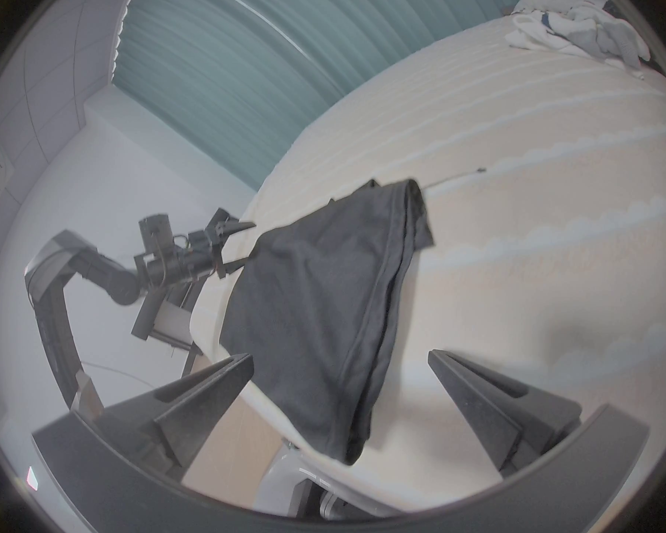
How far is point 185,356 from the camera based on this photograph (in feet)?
5.91

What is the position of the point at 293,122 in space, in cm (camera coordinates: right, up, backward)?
(-35.7, 128.0, -143.1)

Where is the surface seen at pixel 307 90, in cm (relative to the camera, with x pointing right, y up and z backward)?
(-20.6, 137.1, -115.8)

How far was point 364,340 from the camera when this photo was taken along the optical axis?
0.12m

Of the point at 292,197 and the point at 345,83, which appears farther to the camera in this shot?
the point at 345,83

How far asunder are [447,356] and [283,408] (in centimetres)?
14.0

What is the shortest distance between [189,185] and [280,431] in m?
2.47

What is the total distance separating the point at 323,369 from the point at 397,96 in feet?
1.78

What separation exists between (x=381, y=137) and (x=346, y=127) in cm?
24.8

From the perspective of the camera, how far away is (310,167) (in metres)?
0.47

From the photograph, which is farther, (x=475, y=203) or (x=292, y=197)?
(x=292, y=197)

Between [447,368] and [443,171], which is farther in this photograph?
[443,171]

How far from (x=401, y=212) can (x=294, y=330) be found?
0.472 feet

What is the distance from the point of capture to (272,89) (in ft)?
3.81

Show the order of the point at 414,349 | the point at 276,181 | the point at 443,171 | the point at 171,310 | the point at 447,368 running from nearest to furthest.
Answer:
the point at 447,368
the point at 414,349
the point at 443,171
the point at 276,181
the point at 171,310

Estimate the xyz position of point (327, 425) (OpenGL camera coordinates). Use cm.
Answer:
(-0.4, -11.0, -11.1)

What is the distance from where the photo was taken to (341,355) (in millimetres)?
133

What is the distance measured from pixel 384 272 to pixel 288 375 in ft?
0.40

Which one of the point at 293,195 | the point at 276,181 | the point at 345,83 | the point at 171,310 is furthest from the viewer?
the point at 171,310

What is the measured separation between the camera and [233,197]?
2.08 meters

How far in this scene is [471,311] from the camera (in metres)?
0.09

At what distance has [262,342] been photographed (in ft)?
0.67

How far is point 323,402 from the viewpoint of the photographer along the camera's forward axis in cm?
12.2
